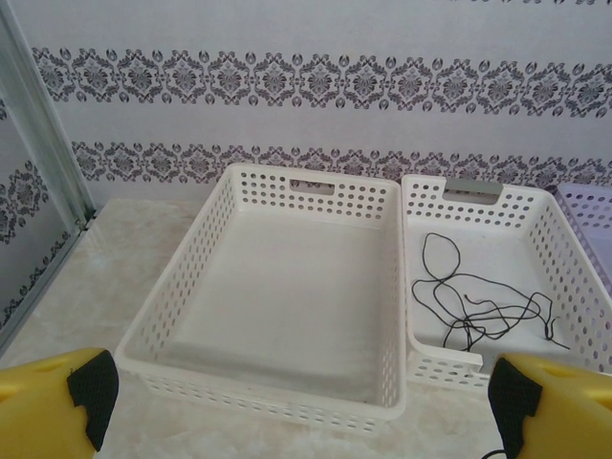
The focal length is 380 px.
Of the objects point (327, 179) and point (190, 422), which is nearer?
point (190, 422)

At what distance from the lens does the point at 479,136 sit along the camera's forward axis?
0.538 meters

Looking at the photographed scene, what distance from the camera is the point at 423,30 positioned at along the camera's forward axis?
0.451 meters

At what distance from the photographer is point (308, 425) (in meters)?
0.361

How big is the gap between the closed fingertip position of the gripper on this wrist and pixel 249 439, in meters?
0.311

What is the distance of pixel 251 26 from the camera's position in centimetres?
45.5

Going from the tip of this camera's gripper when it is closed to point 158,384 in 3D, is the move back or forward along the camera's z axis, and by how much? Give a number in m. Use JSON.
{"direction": "forward", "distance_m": 0.264}

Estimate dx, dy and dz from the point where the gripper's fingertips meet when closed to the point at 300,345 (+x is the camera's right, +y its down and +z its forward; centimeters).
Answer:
(0.0, 9.4, 33.4)

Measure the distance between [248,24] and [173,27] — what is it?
92mm

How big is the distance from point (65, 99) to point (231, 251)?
0.315m

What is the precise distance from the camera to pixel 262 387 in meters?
0.310

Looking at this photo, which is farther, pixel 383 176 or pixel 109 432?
pixel 383 176

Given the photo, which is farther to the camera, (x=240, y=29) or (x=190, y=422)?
(x=240, y=29)

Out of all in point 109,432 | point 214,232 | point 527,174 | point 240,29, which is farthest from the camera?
point 527,174

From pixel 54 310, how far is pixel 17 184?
191mm

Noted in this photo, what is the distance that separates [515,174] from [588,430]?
599 mm

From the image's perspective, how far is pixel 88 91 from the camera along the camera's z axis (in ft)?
1.680

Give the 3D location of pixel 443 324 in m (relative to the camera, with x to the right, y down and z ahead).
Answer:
(0.173, 0.111, 0.452)

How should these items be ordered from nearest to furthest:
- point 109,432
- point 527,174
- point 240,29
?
point 109,432 < point 240,29 < point 527,174

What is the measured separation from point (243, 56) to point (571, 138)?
47.5 cm

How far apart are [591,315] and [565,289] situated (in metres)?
0.056

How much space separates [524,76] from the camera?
1.580 ft

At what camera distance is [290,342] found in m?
0.431

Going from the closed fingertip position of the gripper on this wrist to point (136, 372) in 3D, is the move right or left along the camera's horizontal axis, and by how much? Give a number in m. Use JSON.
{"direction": "left", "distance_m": 0.141}

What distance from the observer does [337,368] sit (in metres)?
0.408

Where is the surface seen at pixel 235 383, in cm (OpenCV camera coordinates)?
(-5.3, 12.6, 31.3)

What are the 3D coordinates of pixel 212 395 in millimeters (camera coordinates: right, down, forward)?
(-81, 151, 348)
